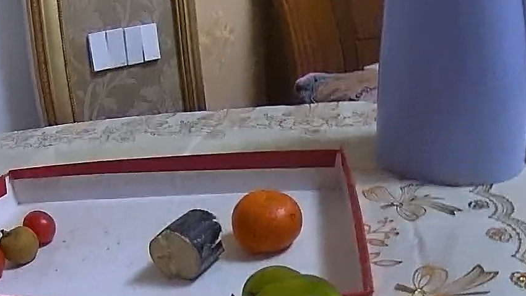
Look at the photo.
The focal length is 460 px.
- In image pixels, stepping by dx = x of the orange at [267, 221] minus x of the lavender kettle moves you which way, right or left?
= left
- Would a robot that believes the orange at [267, 221] is further left than the lavender kettle in this view be mistaken?
= no
- If this image were a map with north pointing up, which of the orange at [267, 221] or the lavender kettle would lie further north?
= the lavender kettle
